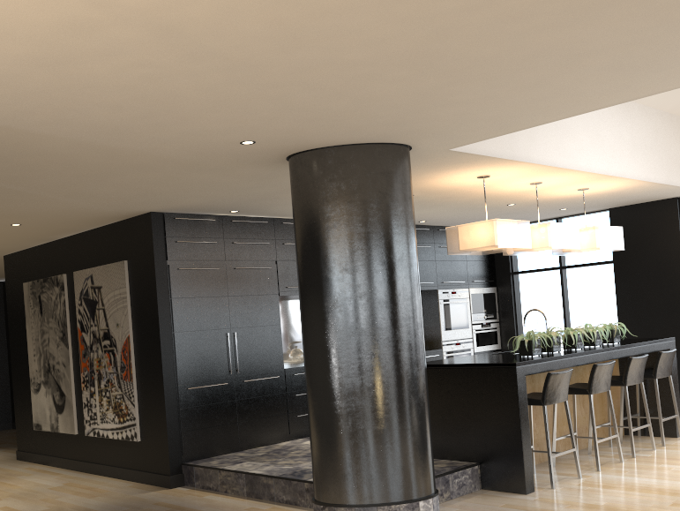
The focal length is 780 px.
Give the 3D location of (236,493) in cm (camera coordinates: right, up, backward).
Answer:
(-94, -217, -693)

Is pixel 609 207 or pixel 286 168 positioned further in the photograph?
pixel 609 207

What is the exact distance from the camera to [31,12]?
9.61ft

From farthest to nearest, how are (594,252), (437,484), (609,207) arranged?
1. (609,207)
2. (594,252)
3. (437,484)

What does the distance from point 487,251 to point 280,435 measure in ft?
9.93

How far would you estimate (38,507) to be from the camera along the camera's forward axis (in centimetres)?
699

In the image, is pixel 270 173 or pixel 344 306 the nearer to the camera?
pixel 344 306

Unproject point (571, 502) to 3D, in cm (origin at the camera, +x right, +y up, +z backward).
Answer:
(176, -188, -588)

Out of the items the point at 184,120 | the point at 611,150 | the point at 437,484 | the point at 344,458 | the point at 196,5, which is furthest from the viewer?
the point at 611,150

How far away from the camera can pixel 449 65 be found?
3.99 metres

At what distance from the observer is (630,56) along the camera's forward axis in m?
4.11

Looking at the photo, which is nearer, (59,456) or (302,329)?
(302,329)

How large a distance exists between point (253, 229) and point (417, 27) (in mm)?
5306

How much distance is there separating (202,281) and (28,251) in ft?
10.0

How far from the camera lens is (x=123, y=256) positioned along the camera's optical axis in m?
8.04

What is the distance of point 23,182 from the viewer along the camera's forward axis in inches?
230

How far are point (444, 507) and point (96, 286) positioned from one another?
4.53m

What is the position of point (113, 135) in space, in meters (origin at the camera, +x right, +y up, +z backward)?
(-1.38, 0.73, -4.74)

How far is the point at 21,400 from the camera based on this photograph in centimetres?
993

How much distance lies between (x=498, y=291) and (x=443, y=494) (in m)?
5.94

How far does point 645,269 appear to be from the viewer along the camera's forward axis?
10193mm

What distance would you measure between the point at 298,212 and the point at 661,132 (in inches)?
199

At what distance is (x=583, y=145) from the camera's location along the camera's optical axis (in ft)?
24.6
